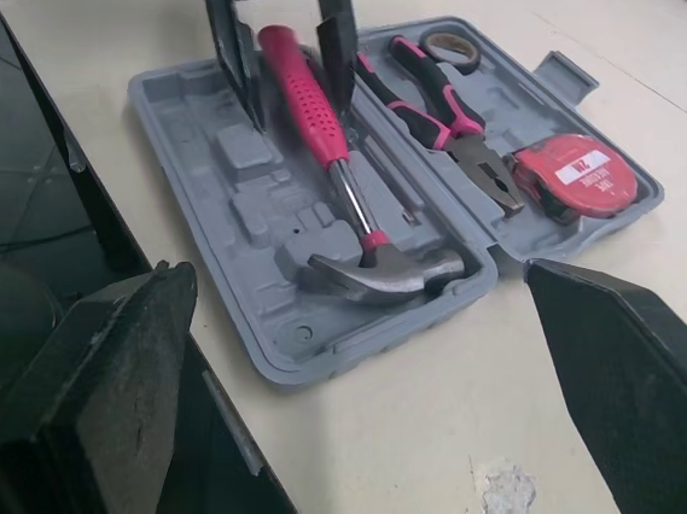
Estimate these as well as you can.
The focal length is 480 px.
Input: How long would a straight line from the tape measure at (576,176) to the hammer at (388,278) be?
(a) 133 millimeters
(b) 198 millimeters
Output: a
